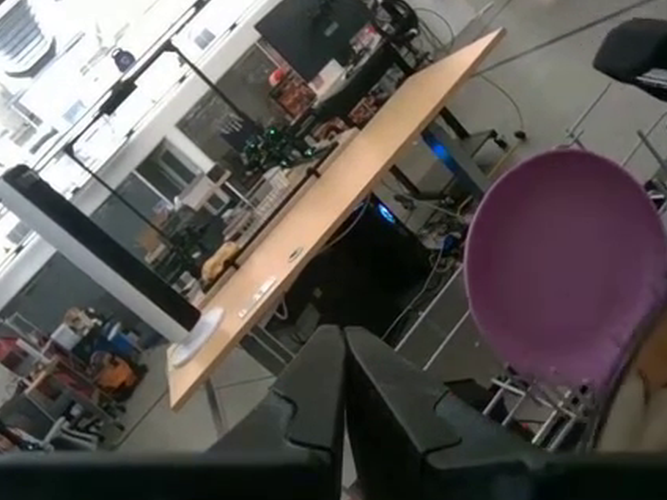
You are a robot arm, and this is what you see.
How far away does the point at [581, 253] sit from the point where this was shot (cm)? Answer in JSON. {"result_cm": 45.1}
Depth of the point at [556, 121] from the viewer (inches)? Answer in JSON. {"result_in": 112.4}
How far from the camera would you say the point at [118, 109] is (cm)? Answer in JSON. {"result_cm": 293.8}
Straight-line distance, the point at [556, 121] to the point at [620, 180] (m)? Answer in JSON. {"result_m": 2.667}
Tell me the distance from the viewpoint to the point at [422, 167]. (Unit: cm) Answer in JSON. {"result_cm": 330.2}
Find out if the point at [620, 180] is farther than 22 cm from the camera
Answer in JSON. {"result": true}
